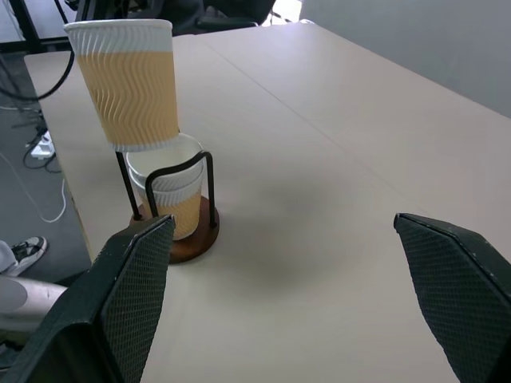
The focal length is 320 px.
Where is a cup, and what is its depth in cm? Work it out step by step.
Position in the image: (124, 56)
Edge pixels: (117, 20), (126, 151)
Span in the image = √((126 - 117)² + (151 - 20)²) = 131 px
Actual span ≈ 9.1 cm
Depth = focal length · actual span / span in the image = 320 · 9.1 / 131 = 22.2 cm
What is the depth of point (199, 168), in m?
0.298
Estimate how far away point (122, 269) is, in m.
0.066
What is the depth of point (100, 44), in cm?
19.9
